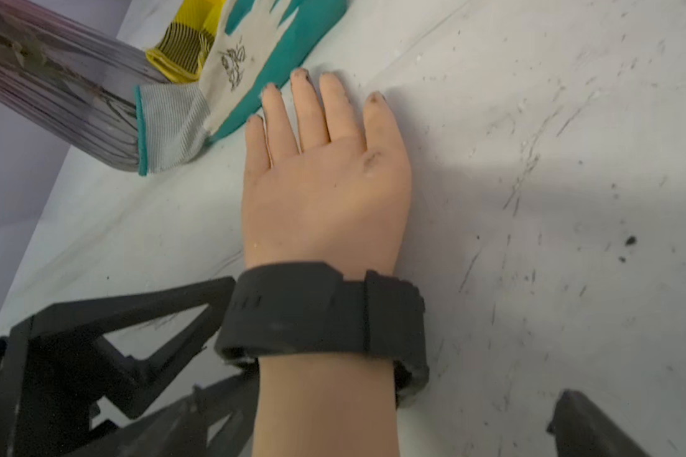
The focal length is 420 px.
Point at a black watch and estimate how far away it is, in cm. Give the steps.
Position in the image: (297, 309)
Edge pixels: (230, 301), (425, 345)
Size in pixels = √((425 − 230)² + (345 − 301)²) = 200 px
True size ≈ 7.3 cm
Depth = focal length × true size / size in pixels = 420 × 7.3 / 200 = 15.3 cm
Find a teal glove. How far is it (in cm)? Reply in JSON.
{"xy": [280, 11], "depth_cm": 30.1}
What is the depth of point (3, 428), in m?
0.14
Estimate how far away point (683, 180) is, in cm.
14.2
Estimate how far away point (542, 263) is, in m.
0.16
